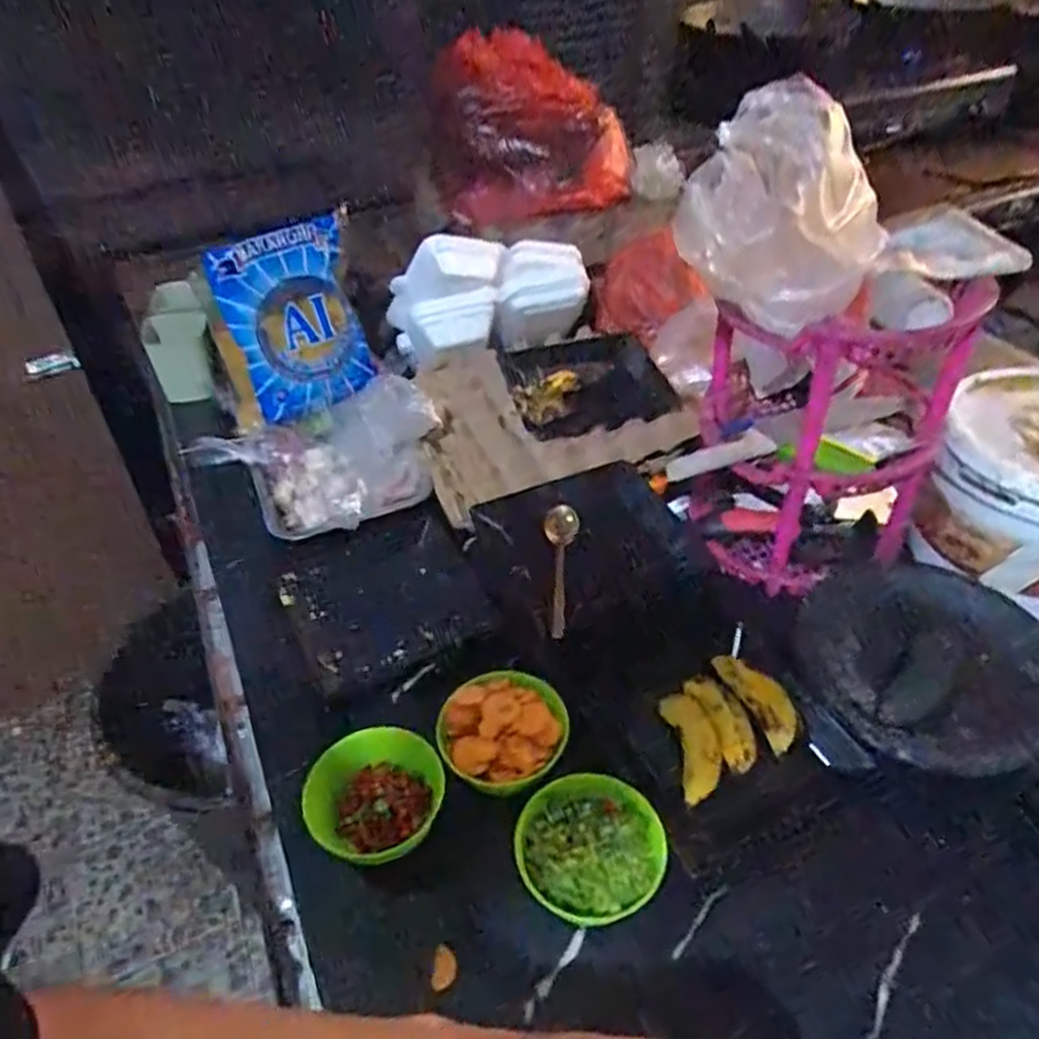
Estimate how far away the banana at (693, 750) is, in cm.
67.3
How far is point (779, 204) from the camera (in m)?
0.546
